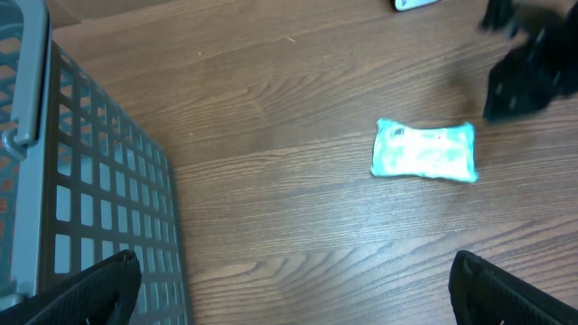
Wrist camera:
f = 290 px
1. Which way to the thin green printed plastic packet from the tool tip, left or right?
right
2. How much further along its pointing direction must the tool tip go to reach the level of the thin green printed plastic packet? Give it in inches.
11.9 inches
